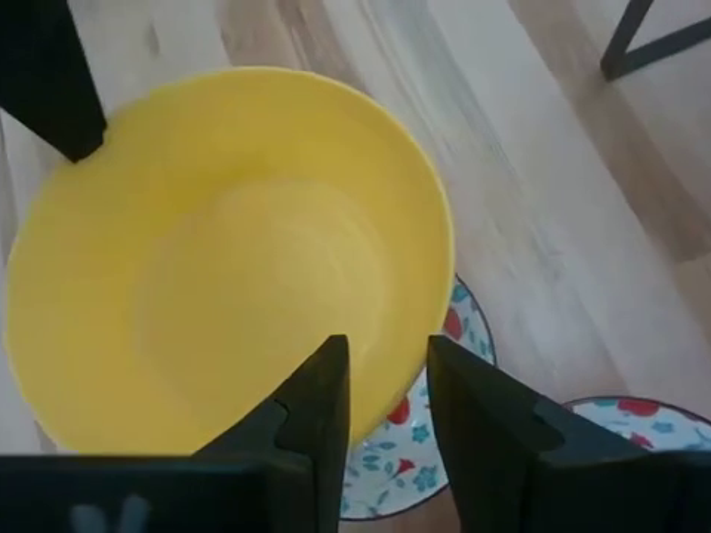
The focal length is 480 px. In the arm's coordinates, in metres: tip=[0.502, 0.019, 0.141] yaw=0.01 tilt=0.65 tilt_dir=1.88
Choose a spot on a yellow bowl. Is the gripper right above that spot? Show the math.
Yellow bowl: pixel (239, 237)
Going straight down, the gripper lands at: (398, 359)
Error right in the picture ≈ -0.053 m
Error up in the picture ≈ 0.042 m
Picture right, in the arm's axes = (cos(yaw), sin(yaw)) = (cos(0.01), sin(0.01)) = (1.000, 0.010)
Picture up, in the arm's axes = (-sin(yaw), cos(yaw)) = (-0.010, 1.000)
Move = error right · picture right + error up · picture up = -0.053 · (1.000, 0.010) + 0.042 · (-0.010, 1.000) = (-0.053, 0.041) m
Goal = tip + move = (0.502, 0.019) + (-0.053, 0.041) = (0.449, 0.060) m
Distance to move = √((-0.053)² + 0.041²) = 0.067 m
Lined up (within 0.02 m)? 0.067 ≥ 0.02, so no
